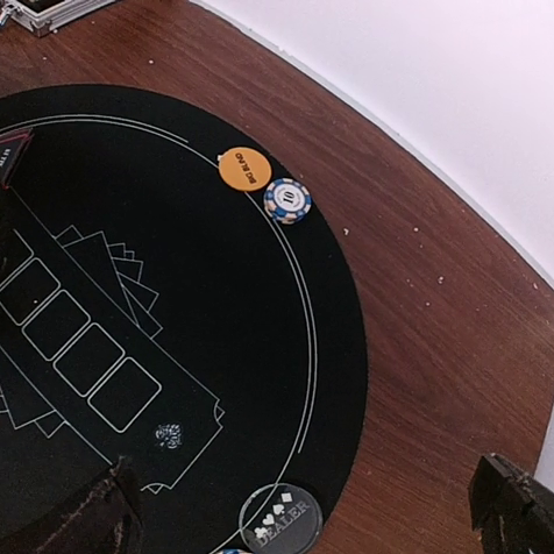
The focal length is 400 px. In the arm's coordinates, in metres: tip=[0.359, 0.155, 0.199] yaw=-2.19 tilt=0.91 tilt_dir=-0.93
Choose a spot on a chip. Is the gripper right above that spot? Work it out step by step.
Chip: pixel (289, 203)
Going straight down, the gripper lands at: (212, 463)
Offset right in the picture ~ 0.047 m
Offset up in the picture ~ 0.209 m
Picture right, in the arm's axes = (cos(yaw), sin(yaw)) = (cos(-2.19), sin(-2.19)) = (-0.580, -0.814)
Picture up, in the arm's axes = (-sin(yaw), cos(yaw)) = (0.814, -0.580)
Move = offset right * picture right + offset up * picture up = 0.047 * (-0.580, -0.814) + 0.209 * (0.814, -0.580) = (0.143, -0.159) m
Target = tip + move = (0.359, 0.155) + (0.143, -0.159) = (0.502, -0.004) m
Length of the move = sqrt(0.143**2 + (-0.159)**2) = 0.214 m
Lined up (within 0.02 m)? 0.214 >= 0.02, so no
